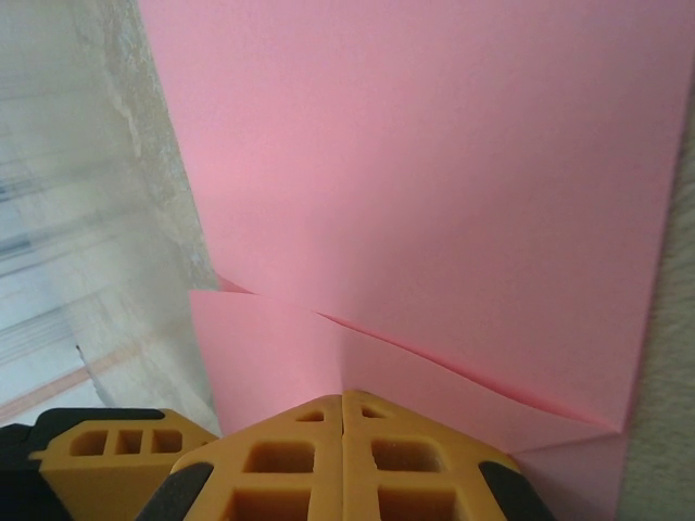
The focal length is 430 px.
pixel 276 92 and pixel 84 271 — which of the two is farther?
pixel 84 271

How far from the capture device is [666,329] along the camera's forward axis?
4.2 cm

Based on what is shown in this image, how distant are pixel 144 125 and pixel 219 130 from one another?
4.1 centimetres

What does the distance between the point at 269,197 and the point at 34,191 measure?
32.9 cm

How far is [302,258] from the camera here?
8.5cm

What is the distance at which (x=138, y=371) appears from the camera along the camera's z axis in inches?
11.55

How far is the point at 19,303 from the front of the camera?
1.858 feet

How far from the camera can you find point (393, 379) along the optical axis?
3.11 inches

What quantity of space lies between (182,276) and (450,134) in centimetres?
11.6

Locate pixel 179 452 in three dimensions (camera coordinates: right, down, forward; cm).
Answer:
(-5.6, 6.6, 14.5)

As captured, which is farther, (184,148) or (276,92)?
(184,148)

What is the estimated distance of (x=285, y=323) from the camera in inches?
3.90

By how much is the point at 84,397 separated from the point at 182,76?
738mm

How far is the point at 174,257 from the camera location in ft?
0.467

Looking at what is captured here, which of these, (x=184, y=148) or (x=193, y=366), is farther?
(x=193, y=366)

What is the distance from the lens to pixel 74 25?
0.414ft

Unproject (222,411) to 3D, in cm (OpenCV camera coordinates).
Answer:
(-4.8, 6.1, 16.8)
